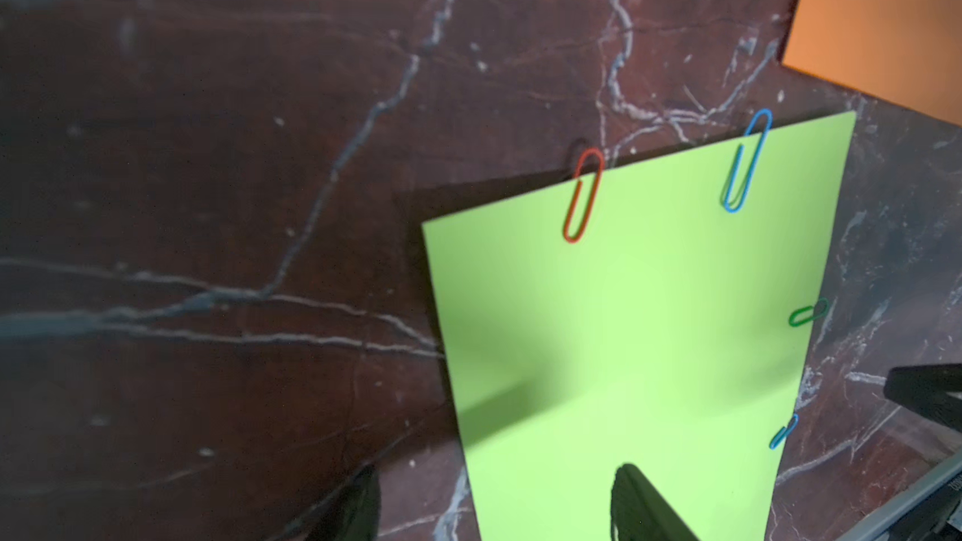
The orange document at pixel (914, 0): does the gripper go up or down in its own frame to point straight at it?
Up.
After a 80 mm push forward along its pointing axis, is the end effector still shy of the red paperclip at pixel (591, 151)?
No.
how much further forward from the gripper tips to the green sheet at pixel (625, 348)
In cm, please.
3.3 cm.
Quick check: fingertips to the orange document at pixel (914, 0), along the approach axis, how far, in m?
0.087 m.
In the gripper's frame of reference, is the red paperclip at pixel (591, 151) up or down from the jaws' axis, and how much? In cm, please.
6.9 cm up.
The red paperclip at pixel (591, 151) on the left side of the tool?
No.
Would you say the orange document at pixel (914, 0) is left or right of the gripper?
Right.
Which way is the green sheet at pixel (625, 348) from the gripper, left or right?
Right.
